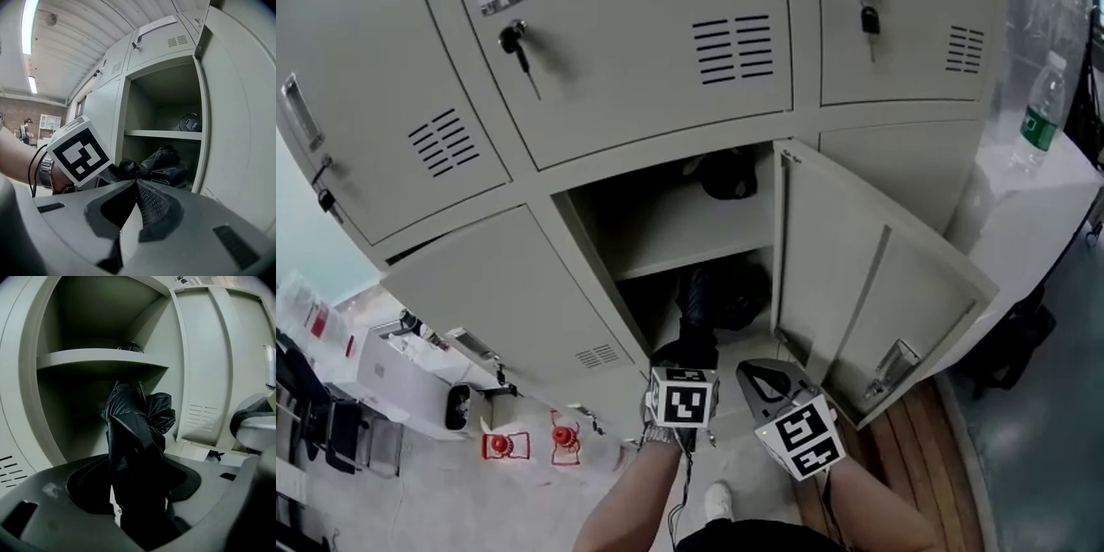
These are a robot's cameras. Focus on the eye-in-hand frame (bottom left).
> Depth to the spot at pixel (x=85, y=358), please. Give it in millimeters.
about 93 mm
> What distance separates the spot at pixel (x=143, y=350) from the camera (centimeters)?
about 24.7 cm
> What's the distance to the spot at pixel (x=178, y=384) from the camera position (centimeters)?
about 18.8 cm
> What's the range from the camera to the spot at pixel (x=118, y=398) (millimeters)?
about 129 mm
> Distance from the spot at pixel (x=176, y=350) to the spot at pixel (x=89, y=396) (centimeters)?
about 43.5 cm
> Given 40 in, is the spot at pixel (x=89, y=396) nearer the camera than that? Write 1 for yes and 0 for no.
1
